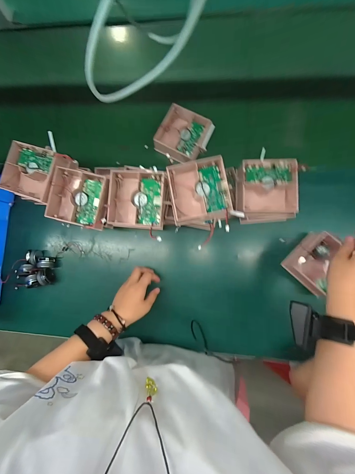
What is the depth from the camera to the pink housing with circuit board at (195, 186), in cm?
42.8
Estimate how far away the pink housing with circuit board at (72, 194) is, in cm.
44.3
